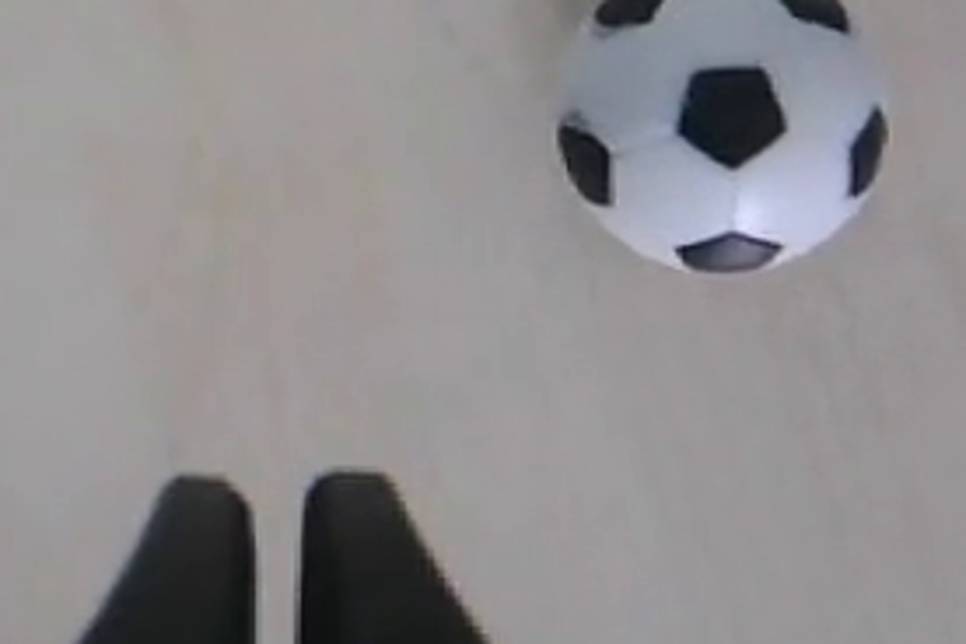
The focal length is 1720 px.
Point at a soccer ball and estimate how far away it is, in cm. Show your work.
Location: (726, 92)
Edges: (566, 96), (886, 131)
Apparent size = sqrt((886 - 566)^2 + (131 - 96)^2) = 322 px
True size ≈ 3.2 cm
Depth = focal length * true size / apparent size = 1720 * 3.2 / 322 = 17.1 cm
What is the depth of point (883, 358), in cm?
20.7
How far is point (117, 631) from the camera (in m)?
0.093
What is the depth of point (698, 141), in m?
0.171
